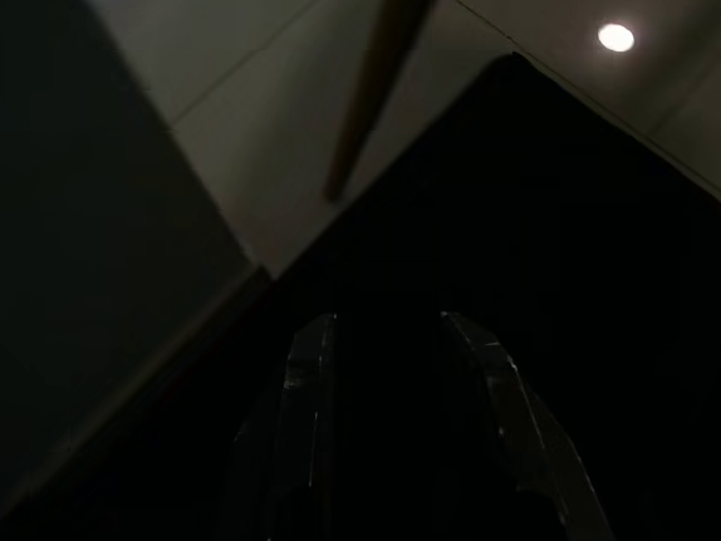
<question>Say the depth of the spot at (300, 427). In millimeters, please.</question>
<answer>About 75mm</answer>
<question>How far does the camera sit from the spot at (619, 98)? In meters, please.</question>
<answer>About 0.822m</answer>
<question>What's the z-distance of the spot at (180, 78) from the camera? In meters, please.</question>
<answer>About 0.813m</answer>
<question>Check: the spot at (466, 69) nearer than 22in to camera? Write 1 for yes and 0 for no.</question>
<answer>0</answer>
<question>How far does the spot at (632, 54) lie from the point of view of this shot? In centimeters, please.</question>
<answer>About 83.7cm</answer>
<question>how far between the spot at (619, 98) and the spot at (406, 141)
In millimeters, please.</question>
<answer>About 362mm</answer>
